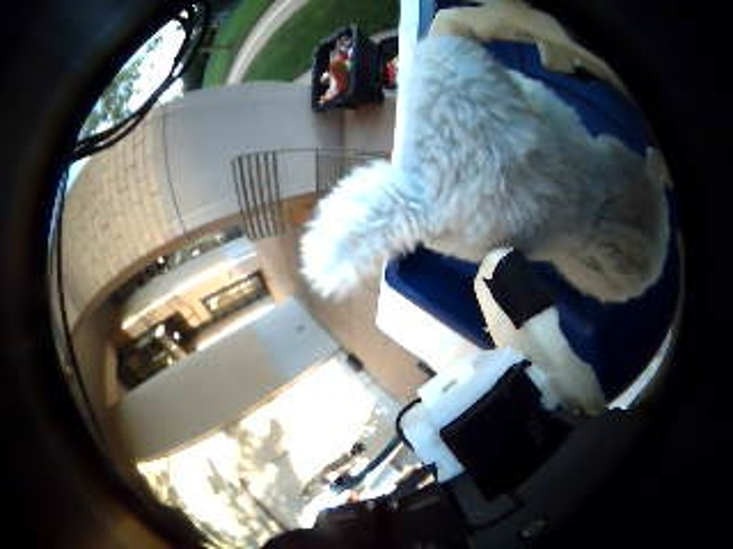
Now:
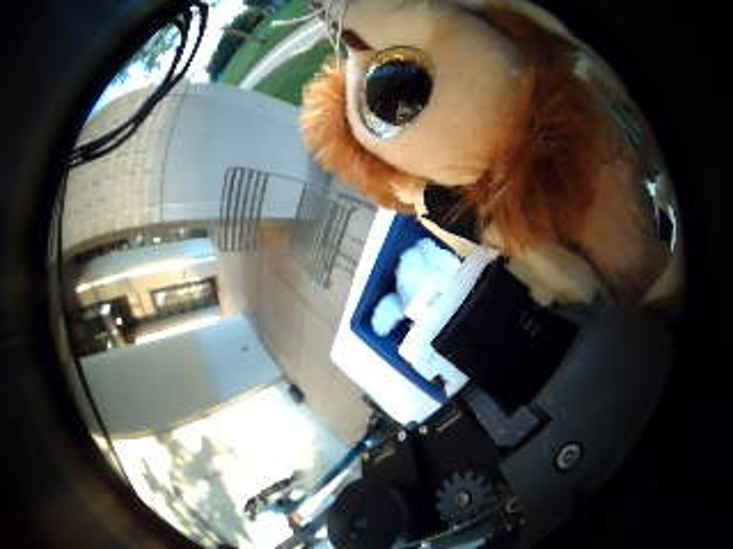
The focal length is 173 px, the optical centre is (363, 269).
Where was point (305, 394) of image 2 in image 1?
[363, 361]
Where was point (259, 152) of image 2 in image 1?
[260, 134]
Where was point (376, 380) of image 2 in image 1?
[427, 344]
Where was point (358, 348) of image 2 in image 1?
[404, 311]
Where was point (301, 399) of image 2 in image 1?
[359, 366]
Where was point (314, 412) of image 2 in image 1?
[373, 378]
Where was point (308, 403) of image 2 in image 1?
[366, 370]
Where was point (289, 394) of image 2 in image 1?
[348, 364]
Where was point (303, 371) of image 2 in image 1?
[358, 339]
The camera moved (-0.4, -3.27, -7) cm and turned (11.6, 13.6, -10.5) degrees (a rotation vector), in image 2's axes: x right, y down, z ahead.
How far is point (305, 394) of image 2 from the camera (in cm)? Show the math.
In image 1: (363, 361)
Lens distortion: too large to triangulate
Depth by eye ≈ 241.7 cm
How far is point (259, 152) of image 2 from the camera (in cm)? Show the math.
In image 1: (260, 134)
Lens distortion: too large to triangulate
Depth by eye ≈ 81.4 cm
